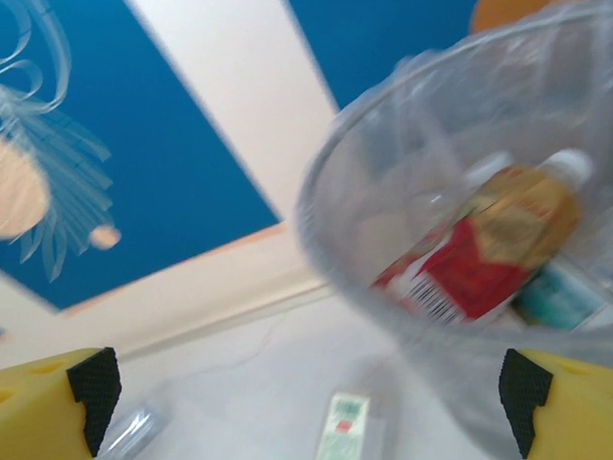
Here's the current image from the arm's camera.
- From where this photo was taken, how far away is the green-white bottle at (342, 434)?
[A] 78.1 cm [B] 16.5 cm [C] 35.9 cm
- [C]
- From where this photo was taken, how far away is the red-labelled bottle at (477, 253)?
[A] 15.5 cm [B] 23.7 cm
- [B]
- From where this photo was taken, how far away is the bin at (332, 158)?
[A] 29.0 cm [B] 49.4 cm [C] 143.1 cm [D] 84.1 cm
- [A]
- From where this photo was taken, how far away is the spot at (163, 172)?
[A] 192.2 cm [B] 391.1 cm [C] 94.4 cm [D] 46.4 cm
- [D]
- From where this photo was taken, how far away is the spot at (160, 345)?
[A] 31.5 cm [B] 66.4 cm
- [B]
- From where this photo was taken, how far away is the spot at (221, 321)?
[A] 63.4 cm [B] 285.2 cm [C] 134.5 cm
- [A]
